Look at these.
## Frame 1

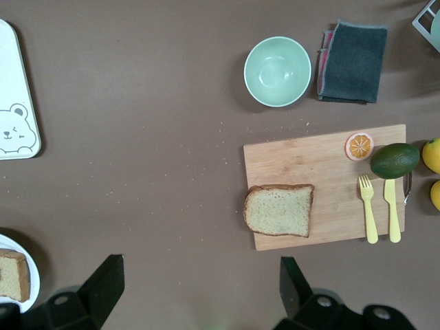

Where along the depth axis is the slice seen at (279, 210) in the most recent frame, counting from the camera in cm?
55.3

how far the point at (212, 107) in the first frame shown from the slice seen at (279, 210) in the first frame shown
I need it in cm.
25.2

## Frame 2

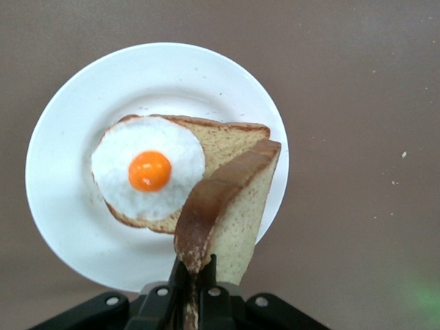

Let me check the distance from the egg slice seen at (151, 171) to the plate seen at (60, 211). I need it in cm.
8.8

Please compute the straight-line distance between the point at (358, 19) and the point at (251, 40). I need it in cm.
12.1

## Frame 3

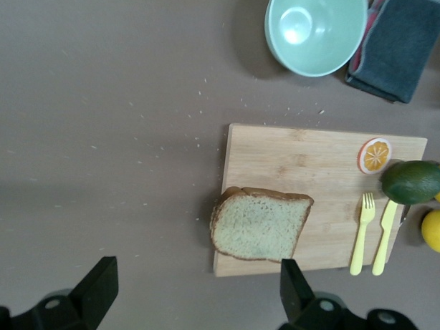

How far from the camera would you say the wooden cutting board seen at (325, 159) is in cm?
41.2

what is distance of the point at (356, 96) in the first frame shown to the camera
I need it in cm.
50.6

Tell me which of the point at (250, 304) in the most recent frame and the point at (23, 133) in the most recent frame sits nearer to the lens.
point at (23, 133) in the most recent frame

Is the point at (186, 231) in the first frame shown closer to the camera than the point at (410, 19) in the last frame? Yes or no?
No

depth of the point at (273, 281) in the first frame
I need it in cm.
62.6

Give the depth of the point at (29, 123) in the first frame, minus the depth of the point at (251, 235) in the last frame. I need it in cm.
14.4

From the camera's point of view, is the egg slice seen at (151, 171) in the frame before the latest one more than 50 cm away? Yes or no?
No

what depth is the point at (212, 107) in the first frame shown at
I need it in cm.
54.0

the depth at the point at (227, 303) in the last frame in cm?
47.2

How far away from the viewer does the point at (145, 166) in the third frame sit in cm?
37.0

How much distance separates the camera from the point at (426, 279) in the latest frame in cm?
56.8

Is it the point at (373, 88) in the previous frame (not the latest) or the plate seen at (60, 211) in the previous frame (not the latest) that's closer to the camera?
plate seen at (60, 211) in the previous frame (not the latest)

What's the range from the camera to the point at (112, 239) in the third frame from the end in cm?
60.7

